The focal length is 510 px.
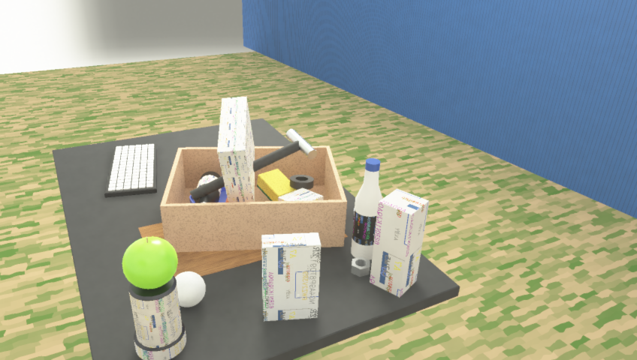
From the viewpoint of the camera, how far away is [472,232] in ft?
8.662

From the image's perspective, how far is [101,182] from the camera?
1401 mm

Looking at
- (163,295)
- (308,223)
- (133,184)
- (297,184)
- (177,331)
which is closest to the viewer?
(163,295)

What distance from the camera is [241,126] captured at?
3.657 ft

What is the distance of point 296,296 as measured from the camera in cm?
93.6

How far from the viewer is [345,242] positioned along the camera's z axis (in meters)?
1.191

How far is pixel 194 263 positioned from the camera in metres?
1.099

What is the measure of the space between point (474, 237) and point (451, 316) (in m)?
0.638

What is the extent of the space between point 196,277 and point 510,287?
171.0 cm

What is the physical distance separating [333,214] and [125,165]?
2.250 ft

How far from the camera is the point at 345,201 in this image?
1.122m

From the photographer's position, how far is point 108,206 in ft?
4.239

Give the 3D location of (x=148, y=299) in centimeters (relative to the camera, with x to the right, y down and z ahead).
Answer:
(-26.4, 18.6, 78.8)

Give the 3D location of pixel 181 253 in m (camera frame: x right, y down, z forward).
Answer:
(-0.304, 0.164, 1.128)

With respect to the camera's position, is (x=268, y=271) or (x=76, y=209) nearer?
(x=268, y=271)

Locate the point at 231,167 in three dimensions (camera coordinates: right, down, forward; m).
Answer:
(-0.185, -0.026, 1.084)

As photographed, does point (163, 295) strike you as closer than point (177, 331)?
Yes

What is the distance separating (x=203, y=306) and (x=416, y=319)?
50.33 inches

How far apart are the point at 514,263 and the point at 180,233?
1.815m

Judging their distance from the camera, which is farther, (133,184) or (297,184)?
(133,184)

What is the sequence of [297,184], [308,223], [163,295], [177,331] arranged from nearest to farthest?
[163,295] → [177,331] → [308,223] → [297,184]

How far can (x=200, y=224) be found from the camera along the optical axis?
1.106m

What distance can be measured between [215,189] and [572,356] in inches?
60.51
